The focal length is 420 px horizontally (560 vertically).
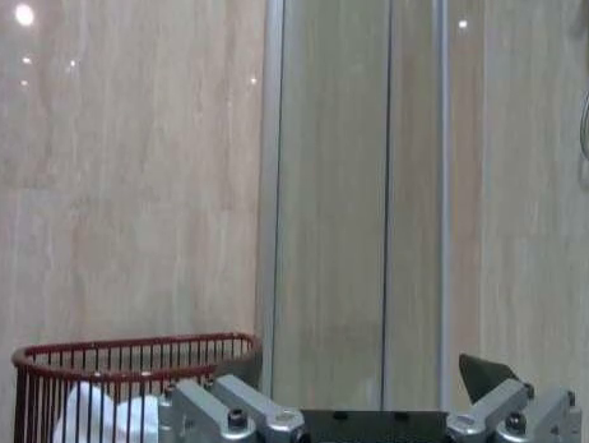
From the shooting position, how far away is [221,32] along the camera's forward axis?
0.94m

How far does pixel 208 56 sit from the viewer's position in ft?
3.04

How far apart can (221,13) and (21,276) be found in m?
0.55

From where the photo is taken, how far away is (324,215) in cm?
80.8

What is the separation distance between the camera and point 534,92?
4.215ft

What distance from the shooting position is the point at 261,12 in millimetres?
995

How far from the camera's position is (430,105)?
2.038 feet

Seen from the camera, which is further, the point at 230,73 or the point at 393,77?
the point at 230,73

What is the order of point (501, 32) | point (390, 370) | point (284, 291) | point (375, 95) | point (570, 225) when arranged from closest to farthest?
point (390, 370) < point (375, 95) < point (284, 291) < point (570, 225) < point (501, 32)

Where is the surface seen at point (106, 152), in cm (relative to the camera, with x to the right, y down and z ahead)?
(-34.8, -9.7, 82.1)

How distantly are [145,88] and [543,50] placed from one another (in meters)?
1.21

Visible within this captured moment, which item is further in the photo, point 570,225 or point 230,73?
point 570,225

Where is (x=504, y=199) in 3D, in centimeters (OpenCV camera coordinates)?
(71.8, -5.6, 133.8)

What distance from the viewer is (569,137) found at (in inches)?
46.69

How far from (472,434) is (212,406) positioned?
0.277ft

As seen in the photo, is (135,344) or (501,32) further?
(501,32)

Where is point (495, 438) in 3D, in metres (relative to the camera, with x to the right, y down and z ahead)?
(0.061, 0.050, 0.119)

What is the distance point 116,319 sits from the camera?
2.684ft

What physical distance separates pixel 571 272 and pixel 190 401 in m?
1.32

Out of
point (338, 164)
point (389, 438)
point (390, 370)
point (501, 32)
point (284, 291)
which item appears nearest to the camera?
point (389, 438)

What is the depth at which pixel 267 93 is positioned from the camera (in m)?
0.98

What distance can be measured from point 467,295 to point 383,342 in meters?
0.84

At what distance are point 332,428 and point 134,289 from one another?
77.6 centimetres
